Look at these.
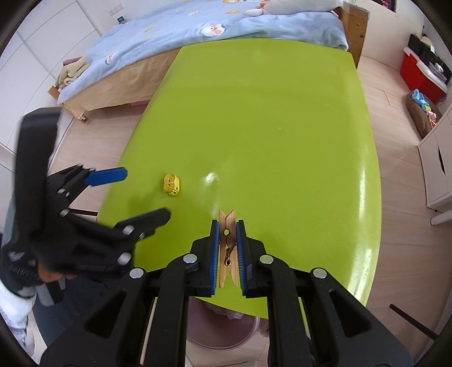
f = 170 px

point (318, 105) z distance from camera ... 9.4 inches
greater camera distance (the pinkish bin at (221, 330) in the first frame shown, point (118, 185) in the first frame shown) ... the pinkish bin at (221, 330) in the first frame shown
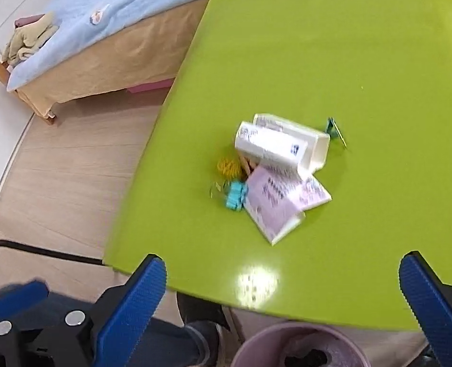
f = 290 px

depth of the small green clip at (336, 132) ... 10.8 inches
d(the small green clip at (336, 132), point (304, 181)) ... 2.7 inches
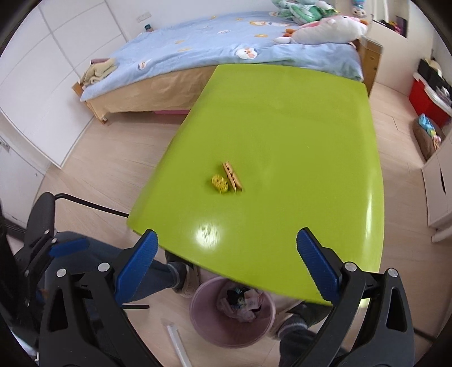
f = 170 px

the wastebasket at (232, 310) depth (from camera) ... 18.1 inches
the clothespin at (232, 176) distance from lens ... 11.0 inches
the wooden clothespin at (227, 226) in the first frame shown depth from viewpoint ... 4.5 inches
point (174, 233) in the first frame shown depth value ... 8.4 inches
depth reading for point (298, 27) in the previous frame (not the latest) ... 15.3 inches
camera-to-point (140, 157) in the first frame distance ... 10.8 inches
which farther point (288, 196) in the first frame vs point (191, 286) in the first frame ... point (288, 196) in the first frame
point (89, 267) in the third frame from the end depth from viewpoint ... 3.1 inches
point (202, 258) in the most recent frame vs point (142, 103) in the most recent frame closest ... point (202, 258) in the most recent frame
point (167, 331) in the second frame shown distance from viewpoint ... 17.0 inches
